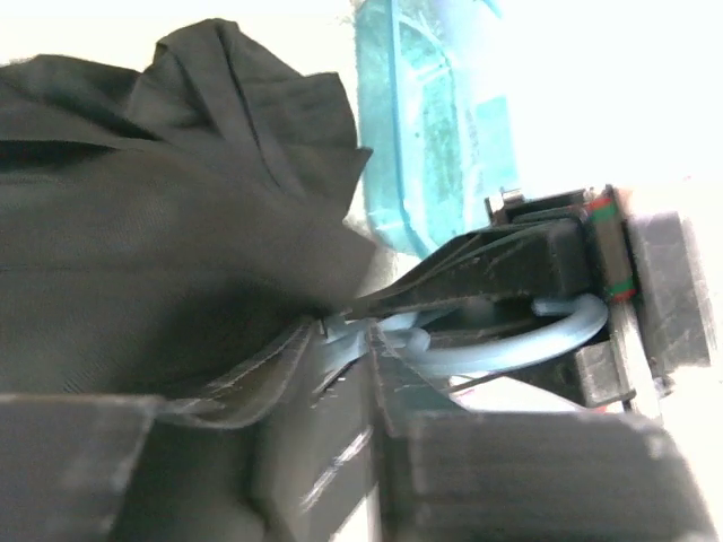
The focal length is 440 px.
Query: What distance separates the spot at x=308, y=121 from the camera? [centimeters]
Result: approximately 42.6 centimeters
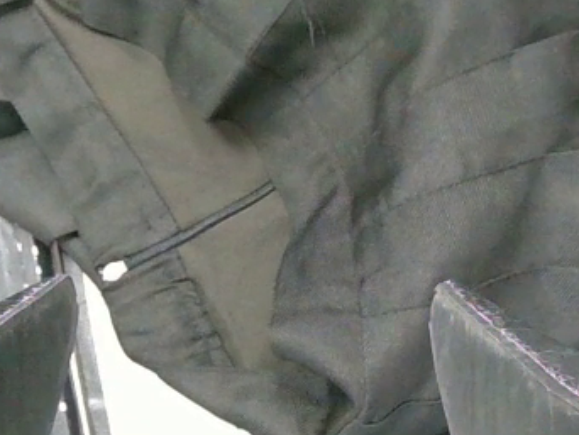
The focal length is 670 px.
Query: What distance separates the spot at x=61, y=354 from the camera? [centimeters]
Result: approximately 14.0 centimeters
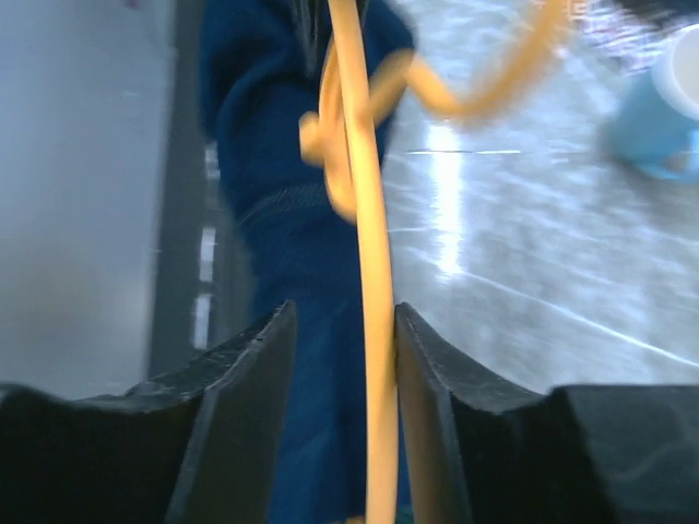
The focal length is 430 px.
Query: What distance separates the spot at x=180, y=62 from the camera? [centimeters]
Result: approximately 45.9 centimeters
